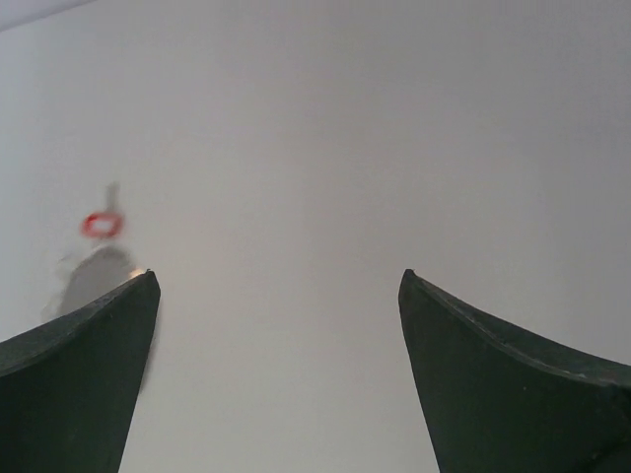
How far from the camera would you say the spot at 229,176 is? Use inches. 15.8 inches
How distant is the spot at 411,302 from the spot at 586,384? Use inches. 2.8 inches
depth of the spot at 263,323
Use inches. 14.2 inches
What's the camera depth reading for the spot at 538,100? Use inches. 13.8 inches
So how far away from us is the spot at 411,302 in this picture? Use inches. 5.4 inches
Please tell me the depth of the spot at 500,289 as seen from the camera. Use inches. 12.8 inches
